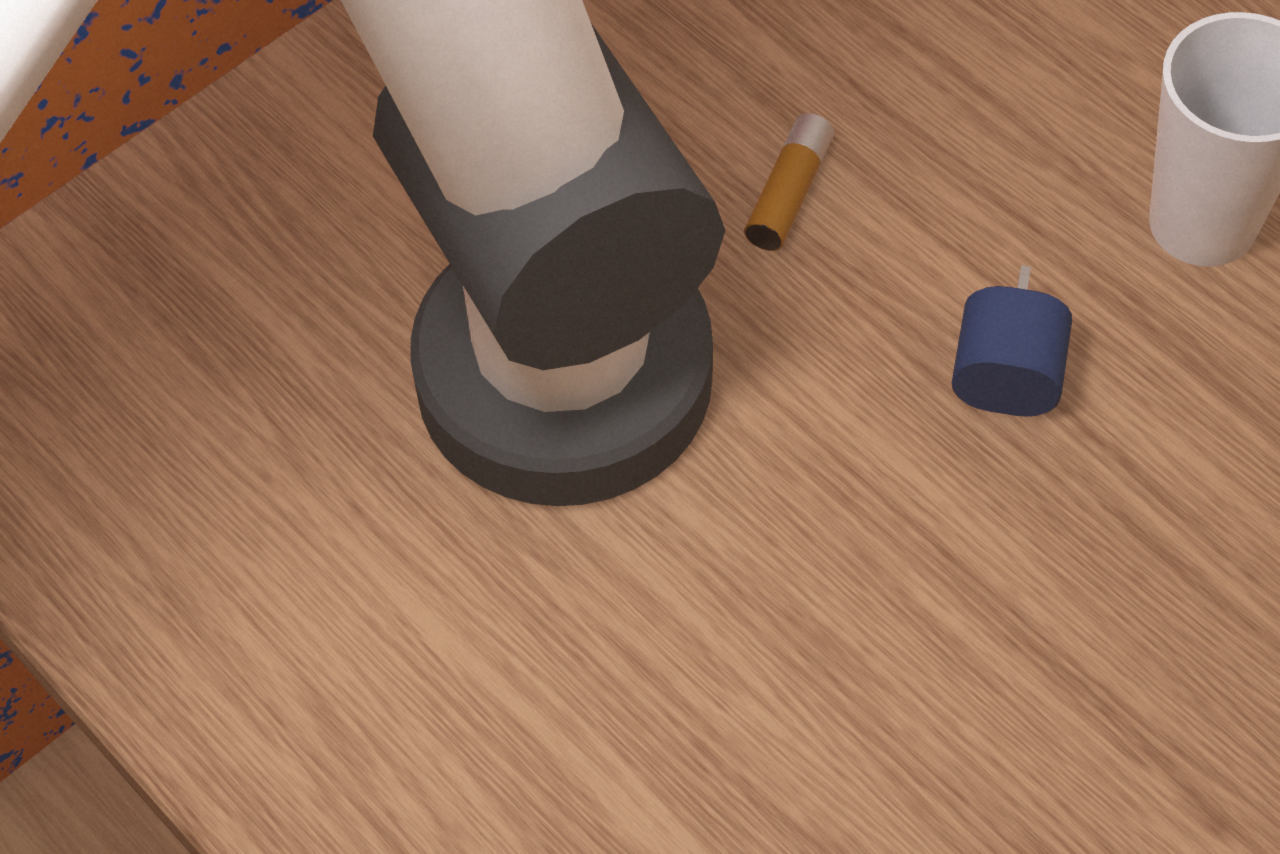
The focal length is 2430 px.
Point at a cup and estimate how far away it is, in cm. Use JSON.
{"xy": [1206, 162], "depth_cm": 97.8}
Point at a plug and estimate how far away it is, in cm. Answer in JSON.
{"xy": [1012, 350], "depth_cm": 98.0}
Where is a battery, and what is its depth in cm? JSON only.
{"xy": [789, 182], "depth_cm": 105.3}
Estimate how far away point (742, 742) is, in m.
0.937
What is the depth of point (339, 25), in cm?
112.8
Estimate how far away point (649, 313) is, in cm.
91.1
